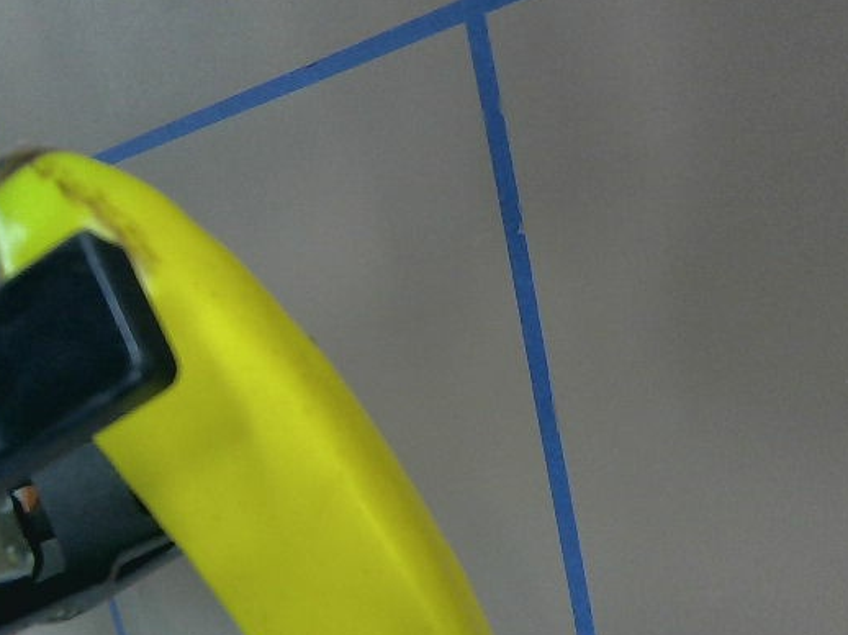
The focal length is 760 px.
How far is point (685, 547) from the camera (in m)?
0.36
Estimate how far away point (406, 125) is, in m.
0.38
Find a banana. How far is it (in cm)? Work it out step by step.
Pixel: (257, 460)
Endpoints: (171, 535), (359, 406)
Span in pixels = sqrt((359 - 171)^2 + (535 - 406)^2) = 228 px
True span: about 3.7 cm
Distance from the camera = focal length * true span / span in pixels = 760 * 3.7 / 228 = 12.3 cm
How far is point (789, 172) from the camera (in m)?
0.30
